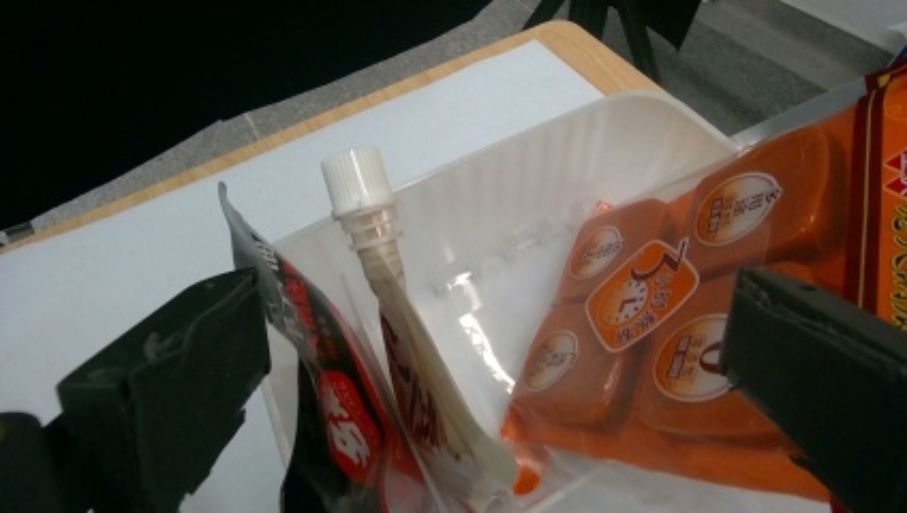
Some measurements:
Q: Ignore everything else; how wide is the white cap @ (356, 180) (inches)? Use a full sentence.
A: The physical width of the white cap @ (356, 180) comes out to 0.6 in.
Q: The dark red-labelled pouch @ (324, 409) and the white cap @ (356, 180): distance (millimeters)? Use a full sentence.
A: In the real scene, the dark red-labelled pouch @ (324, 409) and the white cap @ (356, 180) are separated by 63 mm, point to point.
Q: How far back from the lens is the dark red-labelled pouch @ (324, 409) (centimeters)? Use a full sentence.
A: The camera sees the dark red-labelled pouch @ (324, 409) at a depth of 12.6 cm.
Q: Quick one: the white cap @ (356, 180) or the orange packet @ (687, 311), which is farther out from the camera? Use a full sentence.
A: Of the pair the orange packet @ (687, 311) and the white cap @ (356, 180), the one farther out is the orange packet.
